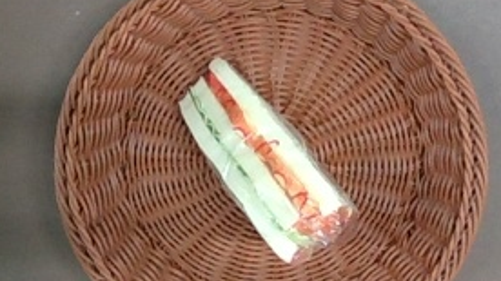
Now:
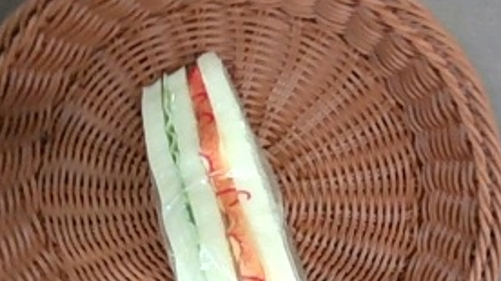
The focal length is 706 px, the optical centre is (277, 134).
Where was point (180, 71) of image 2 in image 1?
[200, 80]
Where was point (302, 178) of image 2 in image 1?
[317, 124]
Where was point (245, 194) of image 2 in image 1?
[275, 142]
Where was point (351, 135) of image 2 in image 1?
[341, 79]
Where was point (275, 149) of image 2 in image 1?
[289, 110]
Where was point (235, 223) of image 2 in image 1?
[274, 164]
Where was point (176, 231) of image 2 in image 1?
[236, 185]
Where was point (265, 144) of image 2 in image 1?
[281, 109]
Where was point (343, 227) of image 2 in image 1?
[363, 150]
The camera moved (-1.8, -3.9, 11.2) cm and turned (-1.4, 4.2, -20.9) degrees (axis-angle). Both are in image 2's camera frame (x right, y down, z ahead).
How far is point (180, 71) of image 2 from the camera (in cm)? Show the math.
Match in image 1: (200, 80)
Lens distortion: small
Without the rotation = (200, 80) rotated by (1.4, -4.2, 20.9) degrees = (176, 29)
Parallax in y = 29 − 71 = -42 px
Pixels from centre = 29 − 134 = -105 px
Depth = (focal length × move down − pixels from centre × move ahead) ÷ parallax = (706 × (-3.9) − (-105) × 11.2) ÷ (-42) = (-2753.4 − (-1176)) ÷ (-42) = -1577.4 ÷ (-42) = 37.6 cm
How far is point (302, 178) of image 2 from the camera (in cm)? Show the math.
Match in image 1: (317, 124)
Lens distortion: small
Without the rotation = (317, 124) rotated by (1.4, -4.2, 20.9) degrees = (270, 113)
Parallax in y = 113 − 178 = -65 px
Pixels from centre = 113 − 134 = -21 px
Depth = (focal length × move down − pixels from centre × move ahead) ÷ parallax = (706 × (-3.9) − (-21) × 11.2) ÷ (-65) = (-2753.4 − (-235.2)) ÷ (-65) = -2518.2 ÷ (-65) = 38.7 cm
